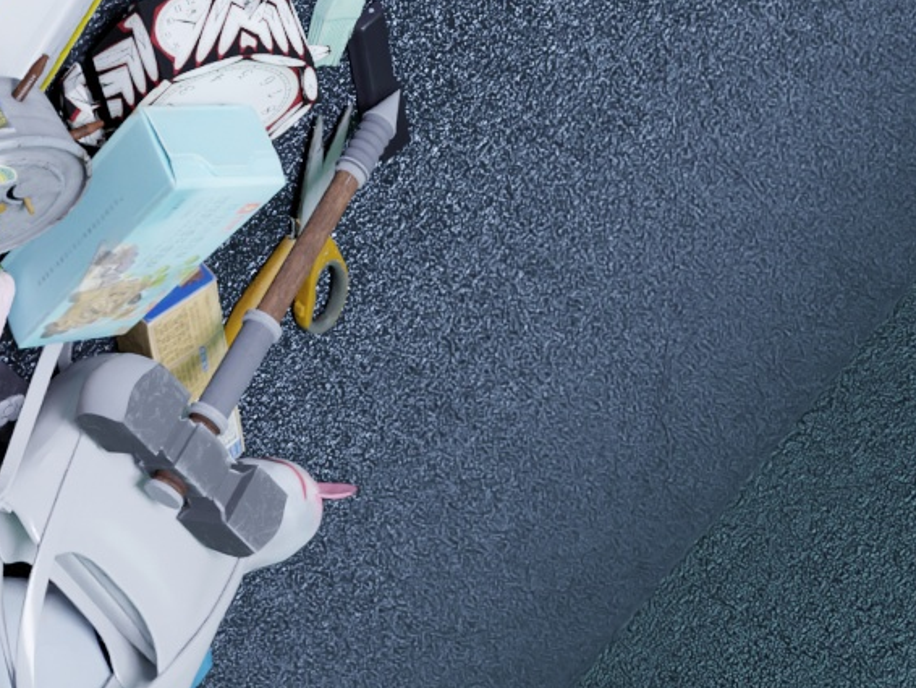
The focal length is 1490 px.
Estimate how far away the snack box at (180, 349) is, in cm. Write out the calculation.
Edges: (128, 330), (240, 455)
True size ≈ 10.9 cm
Size in the image = √((240 - 128)² + (455 - 330)²) = 168 px
Distance = focal length · true size / size in the image = 1490 · 10.9 / 168 = 96.7 cm
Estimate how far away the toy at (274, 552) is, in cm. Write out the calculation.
Edges: (100, 566), (341, 484)
True size ≈ 18.4 cm
Size in the image = √((341 - 100)² + (566 - 484)²) = 255 px
Distance = focal length · true size / size in the image = 1490 · 18.4 / 255 = 107.5 cm
